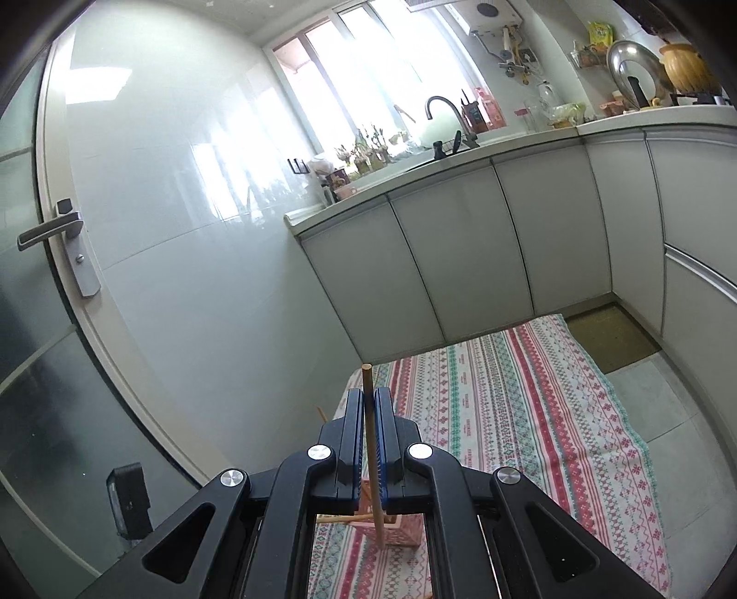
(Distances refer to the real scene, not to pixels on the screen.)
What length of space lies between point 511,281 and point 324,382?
81.7 cm

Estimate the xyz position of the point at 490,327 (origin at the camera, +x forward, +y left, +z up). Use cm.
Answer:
(112.0, -50.7, -1.8)

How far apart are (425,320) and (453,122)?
965mm

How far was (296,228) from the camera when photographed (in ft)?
3.51

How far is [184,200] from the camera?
2.006 ft

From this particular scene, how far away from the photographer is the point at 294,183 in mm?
1195

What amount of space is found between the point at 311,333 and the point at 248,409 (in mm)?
418

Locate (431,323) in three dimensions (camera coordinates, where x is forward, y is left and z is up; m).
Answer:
(1.173, -0.257, 0.000)

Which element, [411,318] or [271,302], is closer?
[271,302]

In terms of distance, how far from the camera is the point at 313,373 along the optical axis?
0.98m

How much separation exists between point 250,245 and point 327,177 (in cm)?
86.9

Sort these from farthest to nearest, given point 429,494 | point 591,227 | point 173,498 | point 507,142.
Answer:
point 591,227 → point 507,142 → point 173,498 → point 429,494

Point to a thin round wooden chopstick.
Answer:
(371, 442)

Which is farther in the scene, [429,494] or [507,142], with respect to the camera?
[507,142]

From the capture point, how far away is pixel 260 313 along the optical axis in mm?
816

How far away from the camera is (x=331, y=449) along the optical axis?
78 mm

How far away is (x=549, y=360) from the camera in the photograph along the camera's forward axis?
0.51m

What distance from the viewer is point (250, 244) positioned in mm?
841

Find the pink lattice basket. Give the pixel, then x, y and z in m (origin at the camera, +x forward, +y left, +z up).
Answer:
(405, 529), at (0.289, -0.044, -0.261)
